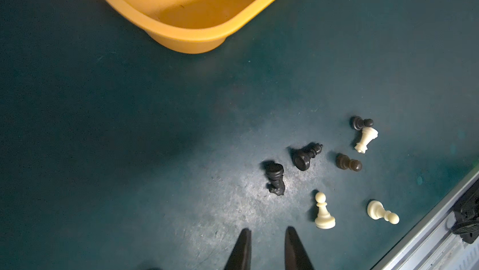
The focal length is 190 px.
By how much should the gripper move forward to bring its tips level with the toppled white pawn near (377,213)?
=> 10 centimeters.
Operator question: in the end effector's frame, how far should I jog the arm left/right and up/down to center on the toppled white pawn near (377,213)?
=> Right by 13 centimeters, then down by 9 centimeters.
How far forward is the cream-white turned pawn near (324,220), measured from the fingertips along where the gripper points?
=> 8 centimeters.
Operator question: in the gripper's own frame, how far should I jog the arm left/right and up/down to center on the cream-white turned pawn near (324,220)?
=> Right by 6 centimeters, then down by 8 centimeters.
